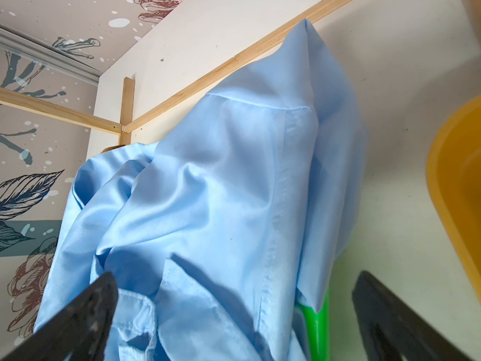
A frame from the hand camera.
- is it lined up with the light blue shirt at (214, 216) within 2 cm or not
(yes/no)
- no
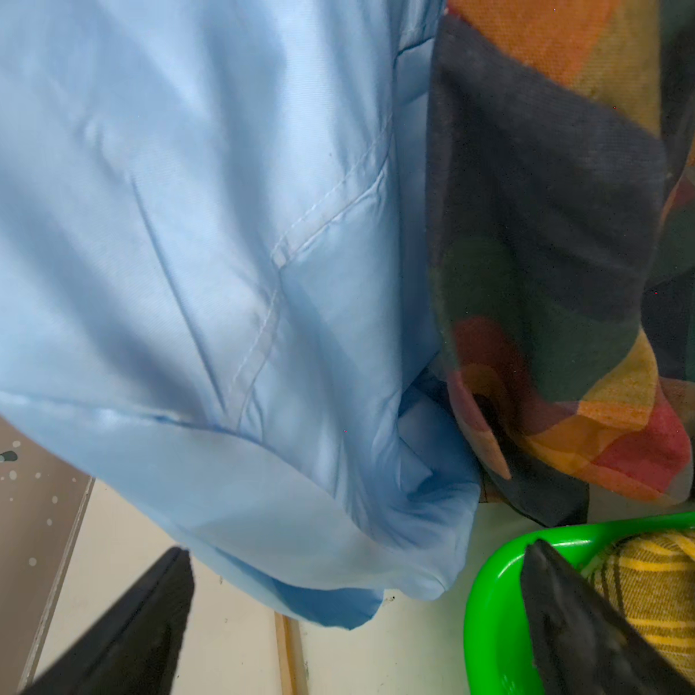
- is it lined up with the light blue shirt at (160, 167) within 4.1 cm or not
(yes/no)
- no
